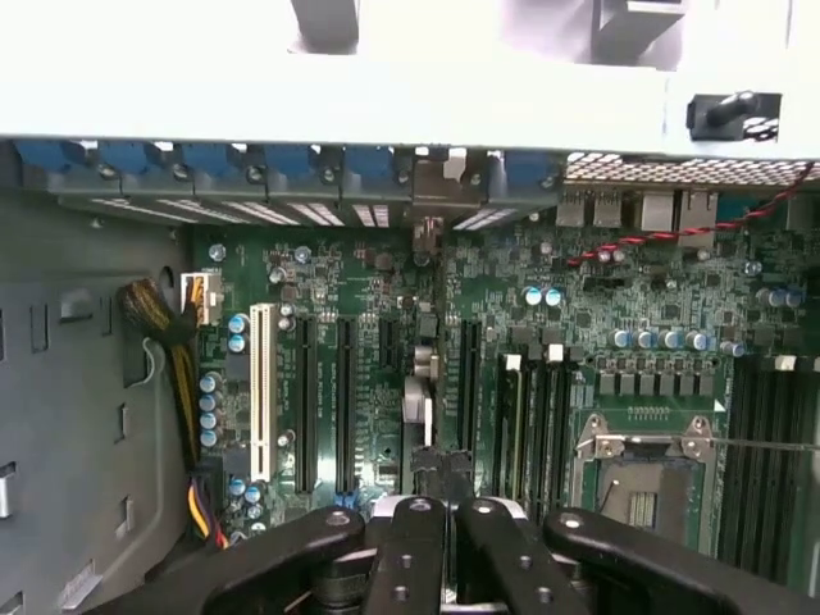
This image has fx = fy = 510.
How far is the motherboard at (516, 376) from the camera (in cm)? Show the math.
True size ~ 31.6 cm
Opposite edges: (198, 352), (809, 399)
Size in pixels = sqrt((809 - 198)**2 + (399 - 352)**2) = 613 px
Distance = focal length * true size / size in pixels = 510 * 31.6 / 613 = 26.3 cm
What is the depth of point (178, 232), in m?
0.239
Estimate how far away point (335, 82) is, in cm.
9.7
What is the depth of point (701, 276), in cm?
25.6
